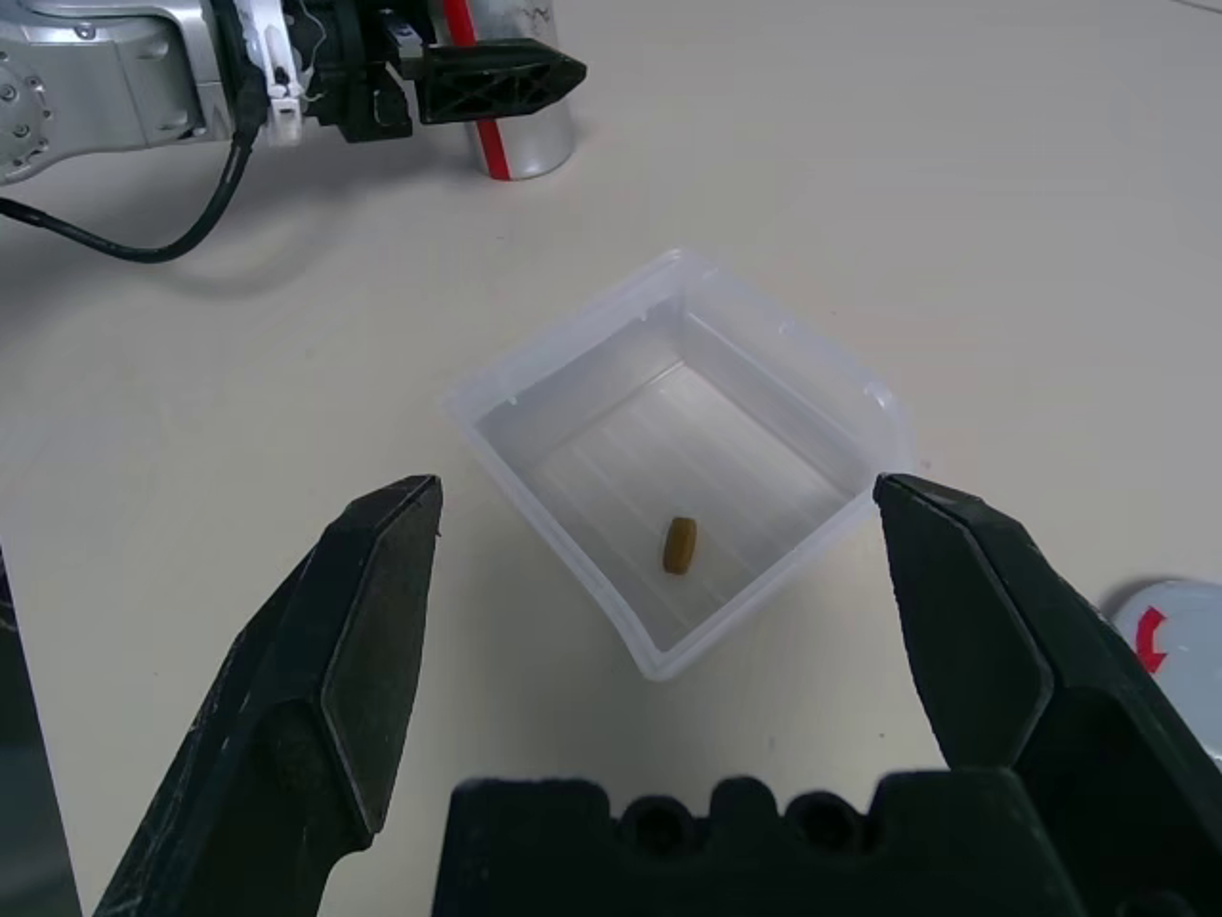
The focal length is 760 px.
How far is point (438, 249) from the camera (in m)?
0.390
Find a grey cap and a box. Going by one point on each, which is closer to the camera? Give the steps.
Grey cap: pixel (1169, 633), depth ≈ 22.1 cm
Box: pixel (673, 480), depth ≈ 27.7 cm
Compare the depths: 22.1 < 27.7
Closer to the camera: grey cap
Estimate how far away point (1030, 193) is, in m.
0.352
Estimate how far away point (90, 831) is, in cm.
22.5
